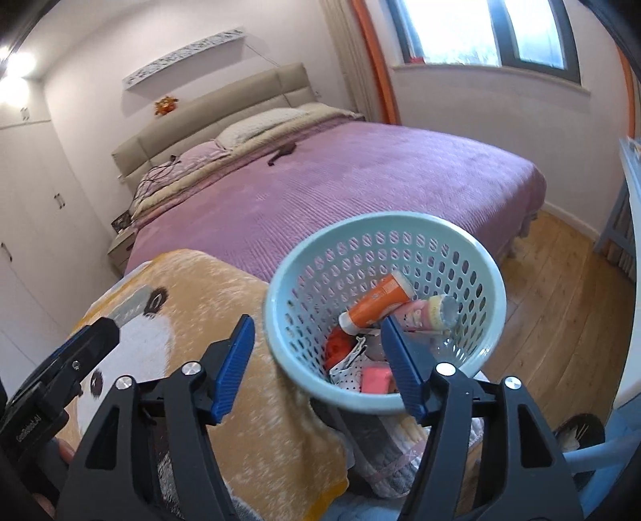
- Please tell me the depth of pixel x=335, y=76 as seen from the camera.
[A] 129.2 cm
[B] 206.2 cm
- B
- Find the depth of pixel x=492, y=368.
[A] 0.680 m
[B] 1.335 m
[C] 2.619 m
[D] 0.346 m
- A
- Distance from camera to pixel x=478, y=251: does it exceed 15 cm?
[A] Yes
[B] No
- A
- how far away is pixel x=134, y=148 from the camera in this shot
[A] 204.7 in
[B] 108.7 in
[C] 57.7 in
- C
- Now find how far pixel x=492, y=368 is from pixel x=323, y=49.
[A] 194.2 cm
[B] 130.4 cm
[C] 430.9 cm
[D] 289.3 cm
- D
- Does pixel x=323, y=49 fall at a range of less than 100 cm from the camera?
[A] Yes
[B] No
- B
